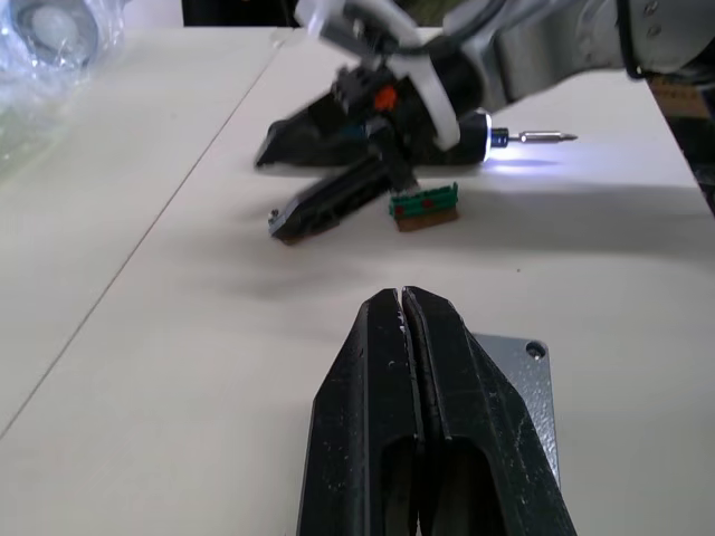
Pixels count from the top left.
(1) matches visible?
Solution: no
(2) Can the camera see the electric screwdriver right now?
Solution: yes
